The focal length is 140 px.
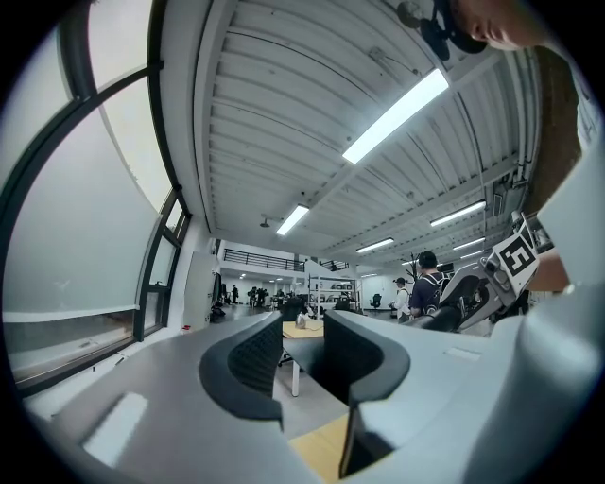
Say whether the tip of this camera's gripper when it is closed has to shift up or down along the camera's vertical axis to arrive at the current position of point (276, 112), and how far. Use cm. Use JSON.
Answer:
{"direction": "up", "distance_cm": 137.0}

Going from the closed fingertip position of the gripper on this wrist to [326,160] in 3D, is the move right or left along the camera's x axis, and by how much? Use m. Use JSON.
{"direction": "right", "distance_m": 0.313}

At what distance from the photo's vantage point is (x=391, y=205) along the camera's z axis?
2509mm

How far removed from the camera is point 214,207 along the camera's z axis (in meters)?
2.756

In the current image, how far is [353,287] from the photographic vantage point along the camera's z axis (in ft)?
14.163

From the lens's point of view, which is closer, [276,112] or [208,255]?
[276,112]

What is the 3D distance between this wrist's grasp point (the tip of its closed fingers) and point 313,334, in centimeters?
180.9

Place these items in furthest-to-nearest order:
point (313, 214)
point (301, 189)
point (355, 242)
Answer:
point (355, 242), point (313, 214), point (301, 189)

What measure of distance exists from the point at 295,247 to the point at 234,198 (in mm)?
2490

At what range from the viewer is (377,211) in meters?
2.742

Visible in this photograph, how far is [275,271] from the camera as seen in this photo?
4.888 m

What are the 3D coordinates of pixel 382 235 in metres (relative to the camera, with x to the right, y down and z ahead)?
(2.153, -0.146, 3.535)

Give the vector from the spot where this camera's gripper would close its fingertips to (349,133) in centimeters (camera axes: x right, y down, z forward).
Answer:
(52.0, -126.3, 122.6)

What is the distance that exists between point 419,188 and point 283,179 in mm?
2309

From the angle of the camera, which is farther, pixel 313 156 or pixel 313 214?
pixel 313 214

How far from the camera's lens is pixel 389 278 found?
4.091m

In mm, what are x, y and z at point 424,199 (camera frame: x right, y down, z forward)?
(2375, -802, 2203)

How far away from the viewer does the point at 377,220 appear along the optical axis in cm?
308.8

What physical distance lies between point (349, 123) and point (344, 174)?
65.9 cm

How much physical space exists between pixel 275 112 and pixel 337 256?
159.78 inches

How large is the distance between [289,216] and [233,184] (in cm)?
111.4

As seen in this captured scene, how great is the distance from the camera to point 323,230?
3648 mm

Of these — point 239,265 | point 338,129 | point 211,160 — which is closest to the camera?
point 338,129

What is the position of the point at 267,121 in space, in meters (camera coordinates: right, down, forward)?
(-0.366, -1.287, 1.242)

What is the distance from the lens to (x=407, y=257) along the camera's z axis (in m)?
3.968

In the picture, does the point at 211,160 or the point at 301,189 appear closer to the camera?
the point at 211,160

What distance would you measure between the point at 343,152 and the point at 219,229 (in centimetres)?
366.4
